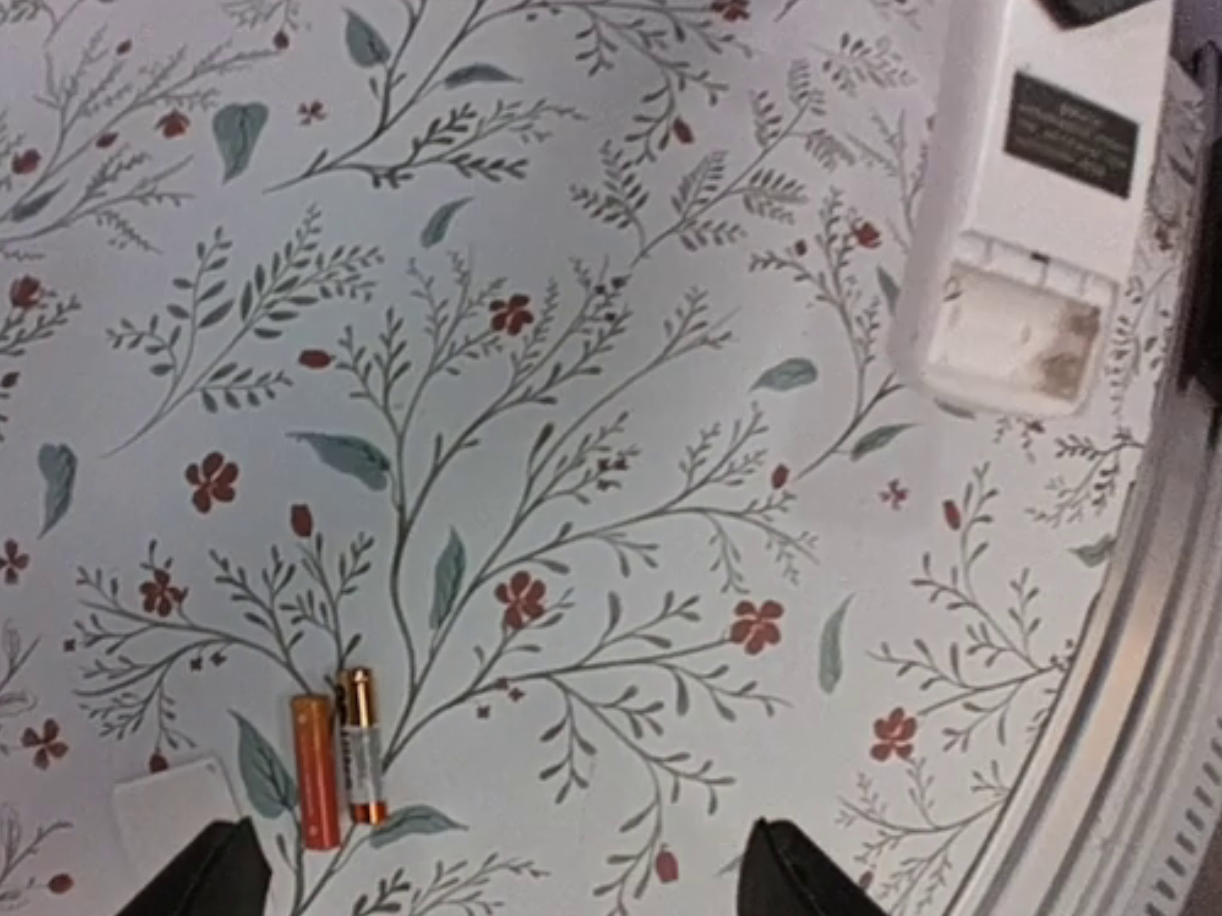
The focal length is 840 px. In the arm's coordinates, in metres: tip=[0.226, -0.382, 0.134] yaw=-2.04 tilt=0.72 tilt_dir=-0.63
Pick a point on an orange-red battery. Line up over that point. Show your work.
Orange-red battery: at (314, 709)
Spot straight below the gripper: (430, 760)
Error right in the picture: about -0.033 m
Error up in the picture: about 0.014 m
Picture right, in the arm's axes = (cos(yaw), sin(yaw)) = (cos(-2.04), sin(-2.04)) = (-0.452, -0.892)
Picture up, in the arm's axes = (-sin(yaw), cos(yaw)) = (0.892, -0.452)
Move = error right * picture right + error up * picture up = -0.033 * (-0.452, -0.892) + 0.014 * (0.892, -0.452) = (0.027, 0.023) m
Goal = tip + move = (0.226, -0.382) + (0.027, 0.023) = (0.253, -0.359) m
Length of the move = sqrt(0.027^2 + 0.023^2) = 0.035 m
Lined up before the move (within 0.02 m)? 0.035 >= 0.02, so no
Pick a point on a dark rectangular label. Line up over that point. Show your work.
Dark rectangular label: at (1071, 135)
Spot straight below the gripper: (430, 760)
Error right in the picture: about 0.110 m
Error up in the picture: about 0.119 m
Picture right, in the arm's axes = (cos(yaw), sin(yaw)) = (cos(-2.04), sin(-2.04)) = (-0.452, -0.892)
Picture up, in the arm's axes = (-sin(yaw), cos(yaw)) = (0.892, -0.452)
Move = error right * picture right + error up * picture up = 0.110 * (-0.452, -0.892) + 0.119 * (0.892, -0.452) = (0.056, -0.152) m
Goal = tip + move = (0.226, -0.382) + (0.056, -0.152) = (0.282, -0.534) m
Length of the move = sqrt(0.056^2 + (-0.152)^2) = 0.162 m
Lined up before the move (within 0.02 m)? 0.162 >= 0.02, so no
